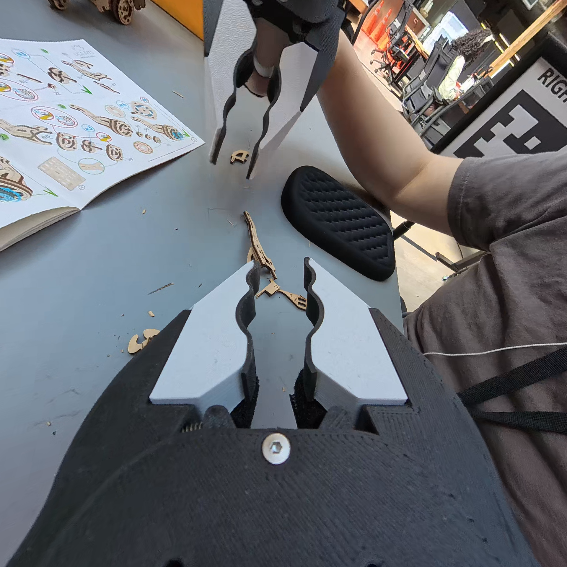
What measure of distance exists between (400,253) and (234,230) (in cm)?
205.4

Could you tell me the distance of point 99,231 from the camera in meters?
0.17

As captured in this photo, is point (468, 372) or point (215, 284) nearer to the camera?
point (215, 284)

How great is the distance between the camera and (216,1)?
0.509 feet

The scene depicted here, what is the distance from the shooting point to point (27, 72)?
0.599 feet

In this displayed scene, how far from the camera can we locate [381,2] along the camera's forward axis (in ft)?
15.94

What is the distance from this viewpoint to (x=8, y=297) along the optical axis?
12.8 cm

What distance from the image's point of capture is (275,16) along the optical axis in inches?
6.70

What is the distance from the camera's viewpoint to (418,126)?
2.45m

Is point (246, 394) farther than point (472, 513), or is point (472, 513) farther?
point (246, 394)

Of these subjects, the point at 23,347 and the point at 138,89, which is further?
the point at 138,89

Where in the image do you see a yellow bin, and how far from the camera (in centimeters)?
(184, 18), 33.5 centimeters

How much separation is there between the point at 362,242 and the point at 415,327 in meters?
0.15

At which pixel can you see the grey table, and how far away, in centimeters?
[92, 306], 14.5 centimeters

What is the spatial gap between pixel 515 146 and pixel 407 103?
131.71 inches

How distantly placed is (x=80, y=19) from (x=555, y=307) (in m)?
0.55

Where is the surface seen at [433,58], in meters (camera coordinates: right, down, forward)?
(1.767, -2.658, 2.804)

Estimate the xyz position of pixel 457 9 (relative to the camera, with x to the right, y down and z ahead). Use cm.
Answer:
(314.9, -497.3, 431.0)

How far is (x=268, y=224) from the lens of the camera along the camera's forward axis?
0.26 metres
